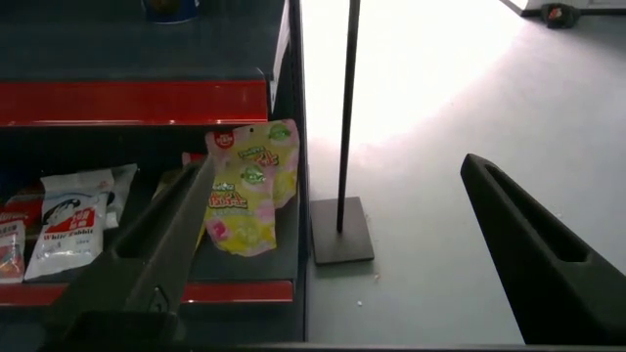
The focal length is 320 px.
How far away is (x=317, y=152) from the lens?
1.611 metres

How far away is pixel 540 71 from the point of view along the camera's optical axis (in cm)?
208.1

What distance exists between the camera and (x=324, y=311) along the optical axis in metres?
1.093

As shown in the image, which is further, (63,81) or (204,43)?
(204,43)

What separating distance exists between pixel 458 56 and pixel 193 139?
200.4cm

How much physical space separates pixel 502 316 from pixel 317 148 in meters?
1.025

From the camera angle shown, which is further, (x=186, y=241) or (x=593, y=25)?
(x=593, y=25)

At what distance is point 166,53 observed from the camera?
13.09 inches

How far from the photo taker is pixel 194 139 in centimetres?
73.4

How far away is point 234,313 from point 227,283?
420 millimetres

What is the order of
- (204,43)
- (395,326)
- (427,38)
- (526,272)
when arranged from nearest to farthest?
1. (526,272)
2. (204,43)
3. (395,326)
4. (427,38)

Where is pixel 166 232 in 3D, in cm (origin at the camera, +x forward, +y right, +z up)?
(8.7, -4.0, -1.5)

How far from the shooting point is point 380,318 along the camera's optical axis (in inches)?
42.85

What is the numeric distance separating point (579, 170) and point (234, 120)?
6.118ft

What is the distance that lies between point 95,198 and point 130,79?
0.505 meters

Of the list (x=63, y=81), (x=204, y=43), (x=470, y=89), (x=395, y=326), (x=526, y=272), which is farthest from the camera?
(x=470, y=89)

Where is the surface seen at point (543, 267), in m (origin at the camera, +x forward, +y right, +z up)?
(0.082, 0.058, -0.023)

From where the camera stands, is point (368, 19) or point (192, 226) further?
point (368, 19)

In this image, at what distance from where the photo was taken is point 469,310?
1118mm

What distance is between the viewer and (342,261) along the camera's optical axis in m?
1.182

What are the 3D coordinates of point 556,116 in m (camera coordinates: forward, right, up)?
(1.822, 1.356, 0.333)

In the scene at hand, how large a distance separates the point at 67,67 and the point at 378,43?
2.209 m

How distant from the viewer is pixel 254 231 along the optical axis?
1.962 ft
